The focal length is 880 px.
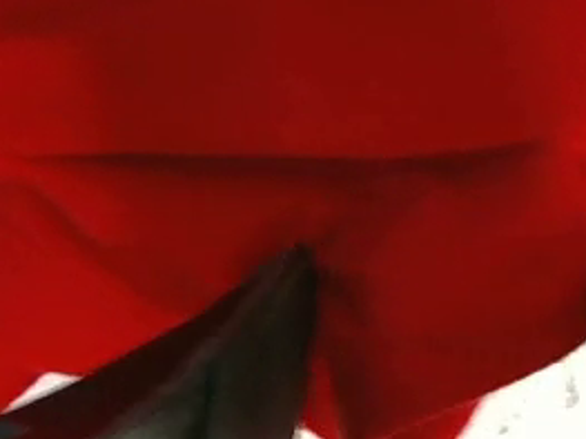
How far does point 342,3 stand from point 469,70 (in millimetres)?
24

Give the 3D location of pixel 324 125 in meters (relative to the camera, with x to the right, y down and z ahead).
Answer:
(0.005, -0.016, 0.146)

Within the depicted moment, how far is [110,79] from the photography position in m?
0.144

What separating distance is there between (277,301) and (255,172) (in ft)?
0.107

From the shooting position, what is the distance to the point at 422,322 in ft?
0.456

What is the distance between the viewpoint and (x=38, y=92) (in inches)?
5.67

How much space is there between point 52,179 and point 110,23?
27 mm

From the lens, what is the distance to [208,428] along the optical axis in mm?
92

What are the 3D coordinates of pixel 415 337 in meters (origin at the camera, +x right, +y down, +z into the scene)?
(0.020, 0.019, 0.139)

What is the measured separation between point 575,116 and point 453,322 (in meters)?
0.043

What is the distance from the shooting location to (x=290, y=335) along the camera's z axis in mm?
129

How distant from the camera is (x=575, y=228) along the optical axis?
0.141 m

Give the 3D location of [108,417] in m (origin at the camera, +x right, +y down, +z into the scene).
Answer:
(-0.016, 0.018, 0.085)

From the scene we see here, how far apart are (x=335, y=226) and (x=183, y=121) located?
3.0 centimetres

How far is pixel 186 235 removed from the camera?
5.89 inches

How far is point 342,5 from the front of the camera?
143 millimetres

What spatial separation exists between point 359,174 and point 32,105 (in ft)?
0.171

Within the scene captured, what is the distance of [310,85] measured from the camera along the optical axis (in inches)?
5.70
